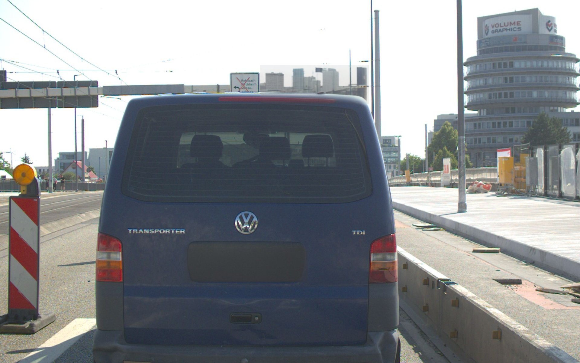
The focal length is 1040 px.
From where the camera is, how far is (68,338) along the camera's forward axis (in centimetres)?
900

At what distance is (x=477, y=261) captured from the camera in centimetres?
1646

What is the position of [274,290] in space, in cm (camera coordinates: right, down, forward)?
(-8, 62, 575)

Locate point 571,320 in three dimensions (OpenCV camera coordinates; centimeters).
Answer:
(284, 142, 1037)

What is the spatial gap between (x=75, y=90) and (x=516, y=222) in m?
58.6

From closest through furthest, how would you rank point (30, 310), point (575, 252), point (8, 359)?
point (8, 359) < point (30, 310) < point (575, 252)

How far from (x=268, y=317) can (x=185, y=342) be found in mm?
489

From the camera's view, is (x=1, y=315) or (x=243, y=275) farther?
(x=1, y=315)

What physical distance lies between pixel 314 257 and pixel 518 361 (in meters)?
1.49

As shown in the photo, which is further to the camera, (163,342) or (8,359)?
(8,359)

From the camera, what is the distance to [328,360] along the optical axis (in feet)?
18.9

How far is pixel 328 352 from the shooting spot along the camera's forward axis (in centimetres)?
578

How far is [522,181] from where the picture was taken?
40326 mm

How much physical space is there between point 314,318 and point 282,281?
27 centimetres

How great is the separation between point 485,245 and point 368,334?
1526cm

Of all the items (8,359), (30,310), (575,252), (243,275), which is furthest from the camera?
(575,252)

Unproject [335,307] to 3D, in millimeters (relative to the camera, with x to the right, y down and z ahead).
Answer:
(266, 716, 5774)

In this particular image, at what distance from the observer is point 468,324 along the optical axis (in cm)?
790

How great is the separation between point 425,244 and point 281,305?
46.8ft

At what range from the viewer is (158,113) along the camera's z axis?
5921 millimetres

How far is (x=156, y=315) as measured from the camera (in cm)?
579

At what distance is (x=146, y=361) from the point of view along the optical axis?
224 inches

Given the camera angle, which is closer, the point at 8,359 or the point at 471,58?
the point at 8,359
